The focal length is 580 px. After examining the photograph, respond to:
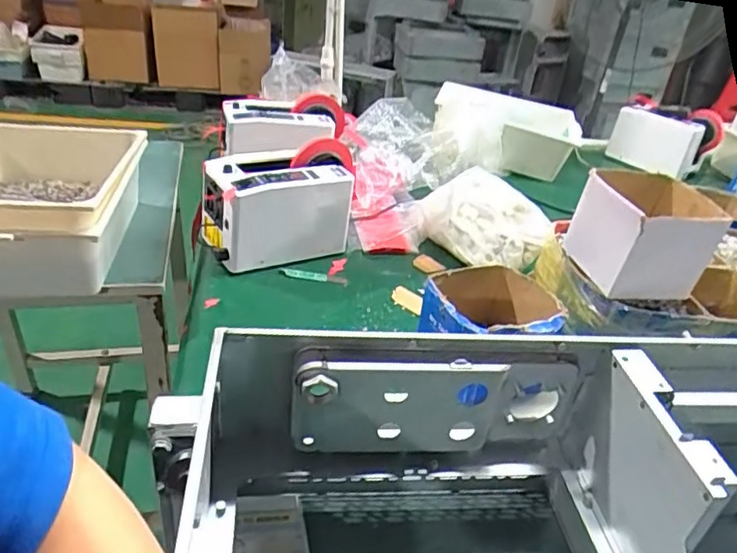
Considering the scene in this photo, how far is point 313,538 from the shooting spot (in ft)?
1.847

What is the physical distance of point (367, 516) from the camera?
0.588m

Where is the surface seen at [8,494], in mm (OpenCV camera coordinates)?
(-141, 85, 228)

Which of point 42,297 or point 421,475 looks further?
point 42,297

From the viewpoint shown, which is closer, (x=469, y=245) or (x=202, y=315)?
(x=202, y=315)

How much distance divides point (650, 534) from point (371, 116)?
1.053 meters

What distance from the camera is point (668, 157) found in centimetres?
151.8

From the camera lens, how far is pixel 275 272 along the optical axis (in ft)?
2.986

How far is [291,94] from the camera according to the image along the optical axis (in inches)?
56.64

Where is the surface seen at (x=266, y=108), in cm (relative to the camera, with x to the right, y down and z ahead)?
(-19.8, -32.5, 112.4)

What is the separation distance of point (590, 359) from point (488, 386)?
0.338 feet

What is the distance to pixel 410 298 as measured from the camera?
35.12 inches

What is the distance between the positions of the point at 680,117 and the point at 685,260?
0.966 metres

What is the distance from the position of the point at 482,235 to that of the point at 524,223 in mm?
84

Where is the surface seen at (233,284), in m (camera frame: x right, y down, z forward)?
(-0.203, 0.012, 0.872)

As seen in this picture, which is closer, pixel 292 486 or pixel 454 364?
pixel 454 364

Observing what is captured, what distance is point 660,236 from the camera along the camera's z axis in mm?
693

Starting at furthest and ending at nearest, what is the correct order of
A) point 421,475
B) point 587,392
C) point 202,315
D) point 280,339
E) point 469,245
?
point 469,245, point 202,315, point 421,475, point 587,392, point 280,339

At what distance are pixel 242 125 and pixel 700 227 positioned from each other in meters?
0.822

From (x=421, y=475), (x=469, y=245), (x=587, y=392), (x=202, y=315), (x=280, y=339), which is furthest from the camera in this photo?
(x=469, y=245)

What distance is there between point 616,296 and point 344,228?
17.46 inches

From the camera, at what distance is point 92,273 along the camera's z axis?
79.9cm

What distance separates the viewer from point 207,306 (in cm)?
83.0
